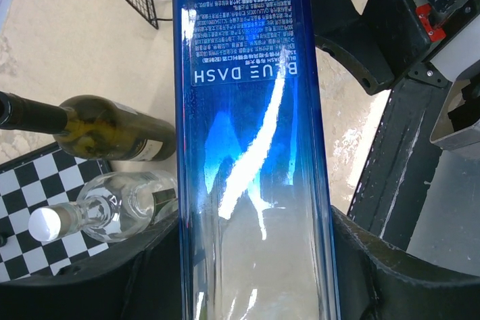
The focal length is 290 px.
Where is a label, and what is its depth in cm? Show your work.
Pixel: (243, 40)
Endpoints: (189, 42), (293, 33)
Apparent size = √((293 − 189)² + (42 − 33)²) = 104 px
Physical size ≈ 4.4 cm
Depth = focal length × physical size / apparent size = 290 × 4.4 / 104 = 12.3 cm
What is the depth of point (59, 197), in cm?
49.4
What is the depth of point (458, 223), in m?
0.484
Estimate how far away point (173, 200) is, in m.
0.451
